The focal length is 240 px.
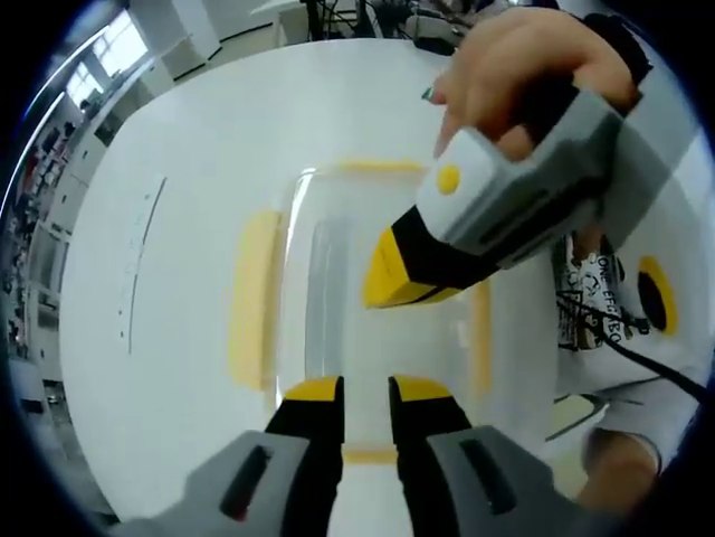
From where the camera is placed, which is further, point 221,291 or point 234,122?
point 234,122

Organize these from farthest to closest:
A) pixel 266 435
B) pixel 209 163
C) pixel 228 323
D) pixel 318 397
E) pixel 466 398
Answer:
pixel 209 163 > pixel 228 323 > pixel 466 398 > pixel 318 397 > pixel 266 435

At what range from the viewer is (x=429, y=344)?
0.199 metres

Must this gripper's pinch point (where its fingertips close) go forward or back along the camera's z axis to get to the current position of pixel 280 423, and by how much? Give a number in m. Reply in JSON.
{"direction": "back", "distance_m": 0.059}

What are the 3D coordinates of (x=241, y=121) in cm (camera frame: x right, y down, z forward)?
(-19.8, -23.8, 29.1)

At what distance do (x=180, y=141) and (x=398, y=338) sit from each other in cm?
49.5

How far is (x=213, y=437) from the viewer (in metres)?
0.173

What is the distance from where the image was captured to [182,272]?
0.226m

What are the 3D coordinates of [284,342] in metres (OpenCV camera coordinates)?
(-0.074, 0.069, 0.203)

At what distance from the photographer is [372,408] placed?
0.607 feet

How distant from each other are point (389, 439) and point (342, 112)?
39.5 cm

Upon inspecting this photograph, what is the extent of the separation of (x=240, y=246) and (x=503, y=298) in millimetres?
280

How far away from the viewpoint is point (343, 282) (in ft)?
0.711

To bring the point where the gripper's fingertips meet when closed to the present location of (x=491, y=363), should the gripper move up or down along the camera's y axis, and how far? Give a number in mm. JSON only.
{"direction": "down", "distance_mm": 41}

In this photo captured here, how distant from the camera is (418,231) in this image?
8.5 cm

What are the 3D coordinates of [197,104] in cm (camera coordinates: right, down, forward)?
(-37.6, -36.8, 33.2)

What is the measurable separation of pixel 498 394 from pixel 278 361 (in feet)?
0.714

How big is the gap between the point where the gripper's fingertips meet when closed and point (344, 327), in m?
0.083

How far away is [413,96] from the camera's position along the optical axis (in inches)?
11.39

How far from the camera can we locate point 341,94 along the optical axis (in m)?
0.294

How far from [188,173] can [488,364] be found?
0.465 m

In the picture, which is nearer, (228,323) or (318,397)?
(318,397)

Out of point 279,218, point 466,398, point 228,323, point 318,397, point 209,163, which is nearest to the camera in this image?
point 318,397

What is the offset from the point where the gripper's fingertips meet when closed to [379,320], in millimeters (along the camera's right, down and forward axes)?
(16, -4, 82)

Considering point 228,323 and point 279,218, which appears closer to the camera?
point 228,323

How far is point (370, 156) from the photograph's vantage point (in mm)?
255

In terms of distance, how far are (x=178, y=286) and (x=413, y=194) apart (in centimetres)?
29.8
